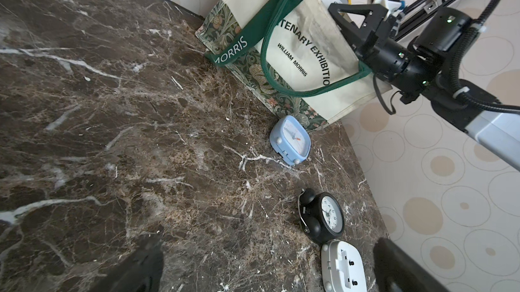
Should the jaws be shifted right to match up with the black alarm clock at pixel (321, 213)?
yes
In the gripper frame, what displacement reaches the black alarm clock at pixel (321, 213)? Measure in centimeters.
Move the gripper 9.7 cm right, 22.3 cm down and 22.3 cm forward.
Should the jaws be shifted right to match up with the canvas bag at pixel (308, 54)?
yes
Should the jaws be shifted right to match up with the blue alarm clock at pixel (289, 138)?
yes
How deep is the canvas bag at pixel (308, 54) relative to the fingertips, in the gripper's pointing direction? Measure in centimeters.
About 33.0 cm.
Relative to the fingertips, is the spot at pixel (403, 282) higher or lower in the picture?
In the picture, the spot at pixel (403, 282) appears lower than the fingertips.
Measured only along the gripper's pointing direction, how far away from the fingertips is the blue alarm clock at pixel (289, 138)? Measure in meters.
Still 0.344 m.
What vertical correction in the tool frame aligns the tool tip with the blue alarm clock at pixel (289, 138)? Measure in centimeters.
In the gripper's frame, the vertical correction needed to align with the blue alarm clock at pixel (289, 138) is 14.1 cm down.
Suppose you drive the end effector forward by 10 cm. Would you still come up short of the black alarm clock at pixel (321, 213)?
yes
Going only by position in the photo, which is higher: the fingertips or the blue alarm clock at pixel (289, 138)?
The blue alarm clock at pixel (289, 138) is higher in the photo.
